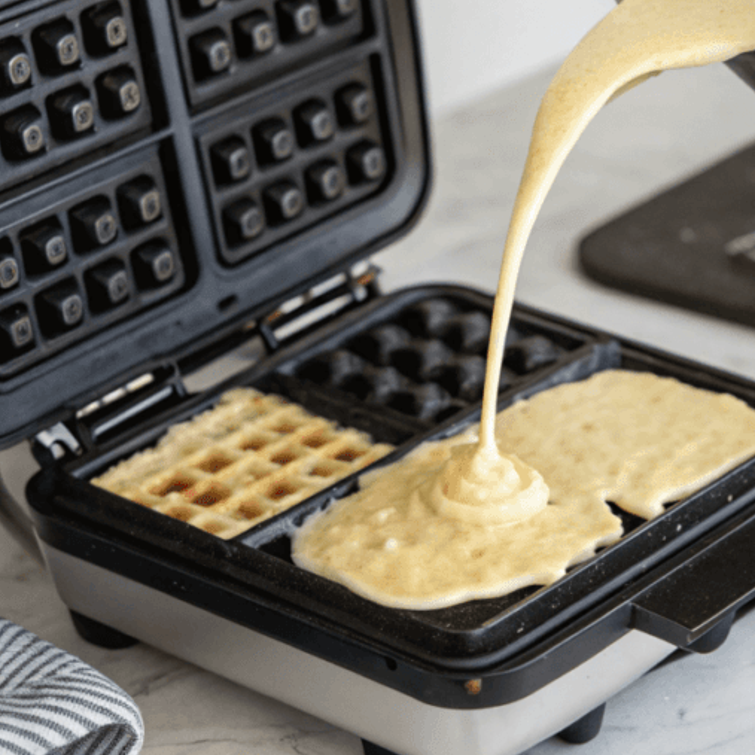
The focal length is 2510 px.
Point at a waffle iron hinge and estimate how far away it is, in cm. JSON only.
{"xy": [206, 364], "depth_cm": 101.8}
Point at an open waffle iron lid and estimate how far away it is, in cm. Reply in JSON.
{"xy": [137, 125], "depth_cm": 95.3}
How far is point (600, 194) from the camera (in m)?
1.24
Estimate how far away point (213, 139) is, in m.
0.98
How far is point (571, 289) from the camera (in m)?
1.15
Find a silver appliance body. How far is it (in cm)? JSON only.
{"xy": [352, 688], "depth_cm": 82.3}
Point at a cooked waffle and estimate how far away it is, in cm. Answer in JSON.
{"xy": [240, 462], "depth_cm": 93.1}
